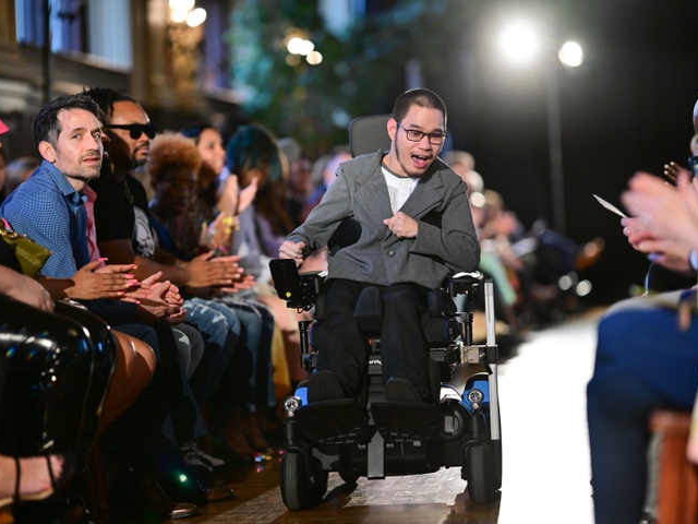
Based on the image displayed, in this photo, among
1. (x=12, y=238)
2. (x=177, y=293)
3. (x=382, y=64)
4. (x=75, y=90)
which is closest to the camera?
(x=12, y=238)

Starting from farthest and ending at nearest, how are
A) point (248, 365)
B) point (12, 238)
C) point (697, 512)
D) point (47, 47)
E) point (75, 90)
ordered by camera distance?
point (75, 90) → point (47, 47) → point (248, 365) → point (12, 238) → point (697, 512)

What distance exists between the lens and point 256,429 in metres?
5.01

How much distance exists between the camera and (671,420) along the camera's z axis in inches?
91.3

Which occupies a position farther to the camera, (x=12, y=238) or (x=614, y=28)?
(x=614, y=28)

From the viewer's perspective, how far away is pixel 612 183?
13.3 metres

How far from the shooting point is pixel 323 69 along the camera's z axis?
481 inches

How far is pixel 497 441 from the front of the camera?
12.5ft

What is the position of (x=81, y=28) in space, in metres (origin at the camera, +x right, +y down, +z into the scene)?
(-2.38, -2.07, 10.91)

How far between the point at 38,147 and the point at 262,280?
2.07m

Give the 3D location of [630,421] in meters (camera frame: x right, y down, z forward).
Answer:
(0.56, 0.32, 2.44)

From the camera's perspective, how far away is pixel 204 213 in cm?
537

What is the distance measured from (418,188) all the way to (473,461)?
90cm

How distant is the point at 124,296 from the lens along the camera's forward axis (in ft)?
12.0

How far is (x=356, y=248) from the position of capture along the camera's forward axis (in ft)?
13.0

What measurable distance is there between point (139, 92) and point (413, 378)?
27.8ft

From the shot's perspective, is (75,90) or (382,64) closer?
(75,90)

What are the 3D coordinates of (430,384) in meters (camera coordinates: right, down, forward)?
(0.24, 0.37, 3.68)

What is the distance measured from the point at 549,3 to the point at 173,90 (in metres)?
3.98

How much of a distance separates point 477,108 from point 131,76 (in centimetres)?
414

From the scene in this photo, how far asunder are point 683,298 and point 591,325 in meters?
8.54

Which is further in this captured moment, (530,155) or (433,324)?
(530,155)

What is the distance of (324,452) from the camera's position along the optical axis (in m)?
3.77
